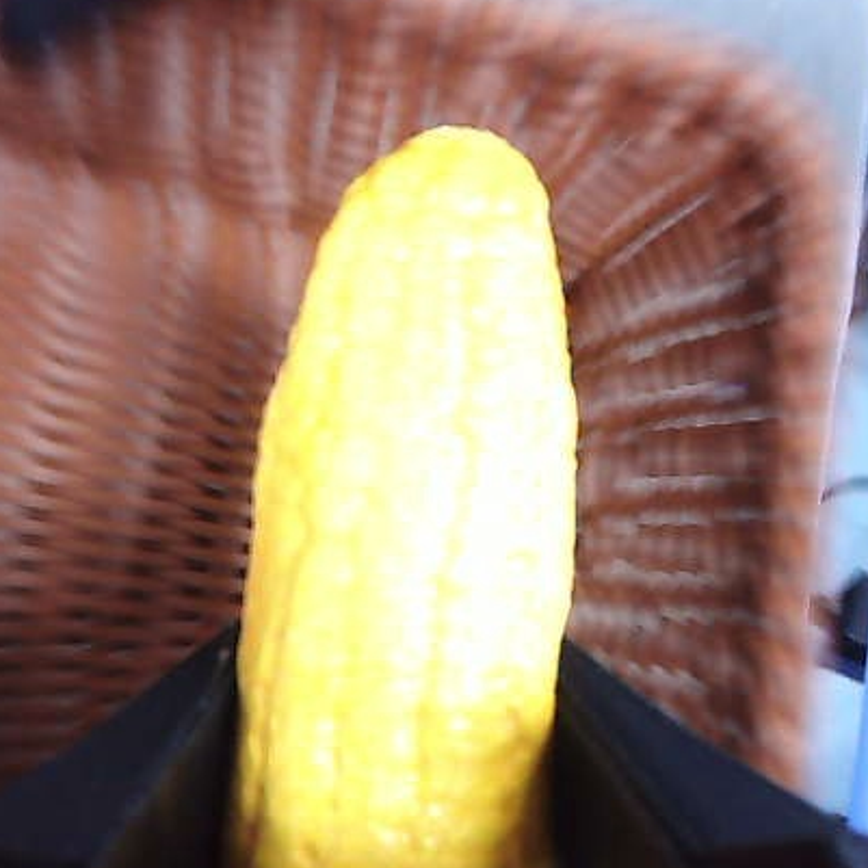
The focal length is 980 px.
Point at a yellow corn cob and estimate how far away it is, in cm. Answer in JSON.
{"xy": [412, 585], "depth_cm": 9.9}
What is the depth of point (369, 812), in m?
0.096
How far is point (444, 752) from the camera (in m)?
0.098
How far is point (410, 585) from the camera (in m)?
0.099
